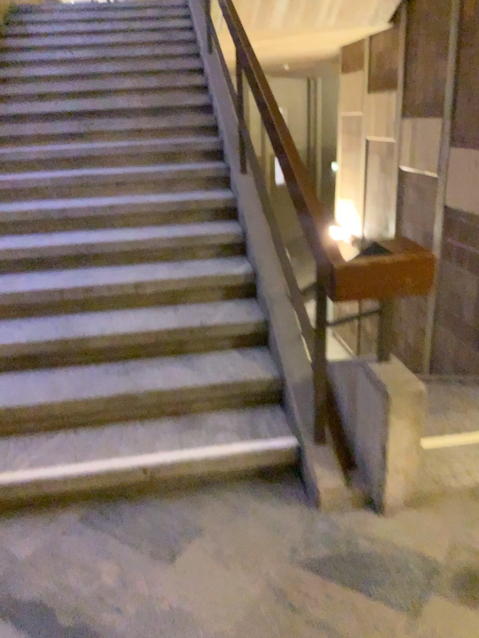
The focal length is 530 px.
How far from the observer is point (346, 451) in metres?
2.26

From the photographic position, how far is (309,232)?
5.93 feet

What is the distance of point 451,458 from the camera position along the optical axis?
2.20 meters

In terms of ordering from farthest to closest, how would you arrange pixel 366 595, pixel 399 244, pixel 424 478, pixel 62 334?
pixel 62 334, pixel 424 478, pixel 399 244, pixel 366 595

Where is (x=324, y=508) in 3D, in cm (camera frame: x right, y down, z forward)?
(31, 72, 196)

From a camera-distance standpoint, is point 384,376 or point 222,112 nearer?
point 384,376

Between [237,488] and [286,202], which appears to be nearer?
[237,488]

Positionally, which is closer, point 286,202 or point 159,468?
point 159,468

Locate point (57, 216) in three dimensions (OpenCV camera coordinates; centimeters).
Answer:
(-111, -59, 329)

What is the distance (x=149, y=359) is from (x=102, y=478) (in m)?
0.62

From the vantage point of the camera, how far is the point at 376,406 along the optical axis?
187cm

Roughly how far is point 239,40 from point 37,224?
62.5 inches

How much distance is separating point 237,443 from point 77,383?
30.5 inches

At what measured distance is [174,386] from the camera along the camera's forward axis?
235cm

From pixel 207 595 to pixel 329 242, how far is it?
1168 millimetres

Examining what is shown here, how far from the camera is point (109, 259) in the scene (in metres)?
2.97

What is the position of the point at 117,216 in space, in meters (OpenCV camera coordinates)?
(-0.75, -0.59, 3.29)

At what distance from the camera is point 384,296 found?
1648 millimetres

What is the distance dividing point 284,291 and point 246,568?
45.9 inches

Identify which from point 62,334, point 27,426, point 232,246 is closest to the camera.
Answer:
point 27,426

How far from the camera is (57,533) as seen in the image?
6.28 ft

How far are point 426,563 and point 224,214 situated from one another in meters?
2.26

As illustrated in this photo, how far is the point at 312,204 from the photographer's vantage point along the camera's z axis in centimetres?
190
